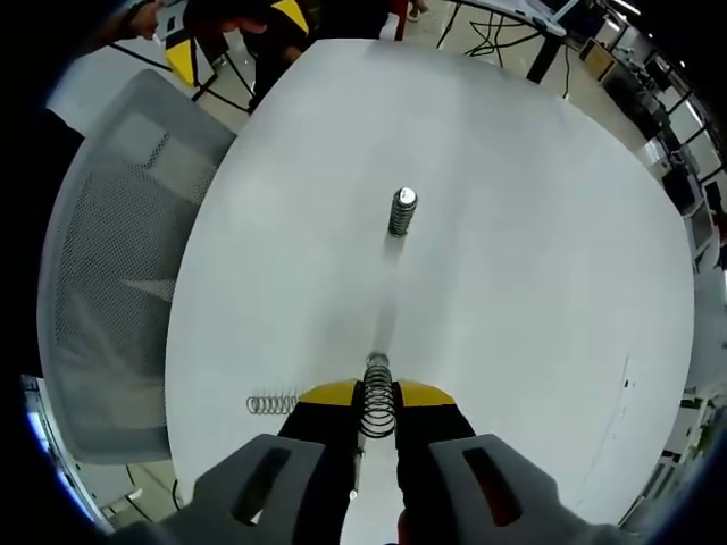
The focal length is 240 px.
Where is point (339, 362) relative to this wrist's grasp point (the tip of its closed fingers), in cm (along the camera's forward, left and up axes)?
(5.5, 3.1, -0.5)

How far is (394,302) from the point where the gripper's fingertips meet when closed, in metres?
0.077

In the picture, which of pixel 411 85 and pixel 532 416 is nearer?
pixel 532 416

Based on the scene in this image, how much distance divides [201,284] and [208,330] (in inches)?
1.80

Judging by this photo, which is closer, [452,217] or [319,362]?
[319,362]

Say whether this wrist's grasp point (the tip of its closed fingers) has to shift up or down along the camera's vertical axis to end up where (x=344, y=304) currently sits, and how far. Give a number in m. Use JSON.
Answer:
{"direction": "up", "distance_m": 0.041}

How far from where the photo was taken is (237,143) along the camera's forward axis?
21.9 centimetres

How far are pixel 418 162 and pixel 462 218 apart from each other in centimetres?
6.9

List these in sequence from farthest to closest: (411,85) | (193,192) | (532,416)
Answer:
(411,85), (193,192), (532,416)

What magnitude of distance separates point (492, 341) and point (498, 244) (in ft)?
0.283

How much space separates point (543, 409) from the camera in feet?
0.554

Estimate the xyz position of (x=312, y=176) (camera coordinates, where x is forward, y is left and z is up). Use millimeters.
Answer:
(208, 57, 96)

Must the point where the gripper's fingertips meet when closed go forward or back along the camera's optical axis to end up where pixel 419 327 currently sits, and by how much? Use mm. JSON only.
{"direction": "forward", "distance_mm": 59}

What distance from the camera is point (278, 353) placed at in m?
0.181

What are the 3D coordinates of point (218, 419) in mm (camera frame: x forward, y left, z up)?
(168, 151, -138)

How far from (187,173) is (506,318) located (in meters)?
0.367

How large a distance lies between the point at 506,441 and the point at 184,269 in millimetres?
365

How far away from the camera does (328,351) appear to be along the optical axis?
0.182 m

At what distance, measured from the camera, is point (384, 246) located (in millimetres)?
196

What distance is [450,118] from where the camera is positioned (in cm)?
22.3

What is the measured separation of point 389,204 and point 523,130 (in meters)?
0.226

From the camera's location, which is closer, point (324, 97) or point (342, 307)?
point (342, 307)

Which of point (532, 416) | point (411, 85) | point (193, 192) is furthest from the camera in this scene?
point (411, 85)

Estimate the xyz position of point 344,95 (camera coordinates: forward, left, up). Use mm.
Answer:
(229, 34, 221)

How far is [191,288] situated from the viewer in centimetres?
19.0

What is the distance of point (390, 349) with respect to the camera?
182mm

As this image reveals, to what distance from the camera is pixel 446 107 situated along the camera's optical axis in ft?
0.743
